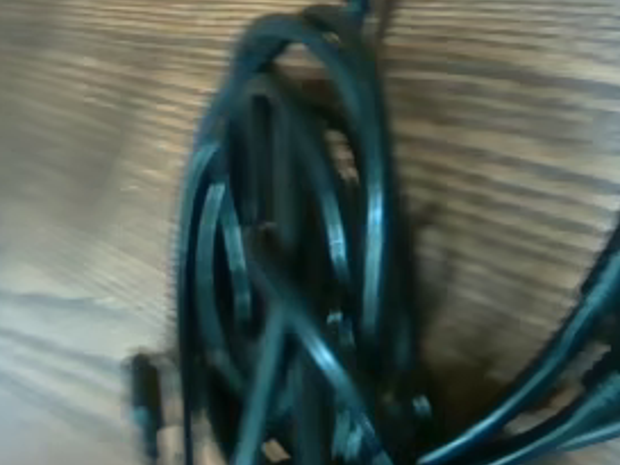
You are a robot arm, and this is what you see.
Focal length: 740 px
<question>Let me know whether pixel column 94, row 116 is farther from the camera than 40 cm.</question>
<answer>no</answer>
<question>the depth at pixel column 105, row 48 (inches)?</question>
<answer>9.4 in or so.</answer>
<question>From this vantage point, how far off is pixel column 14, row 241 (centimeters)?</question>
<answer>Estimated at 29.4 cm.</answer>
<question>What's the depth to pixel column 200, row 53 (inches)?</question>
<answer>It's about 8.1 in away.</answer>
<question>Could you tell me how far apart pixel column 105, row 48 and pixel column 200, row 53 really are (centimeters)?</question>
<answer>5.1 cm</answer>
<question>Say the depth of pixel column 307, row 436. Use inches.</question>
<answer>Somewhere near 4.4 in.</answer>
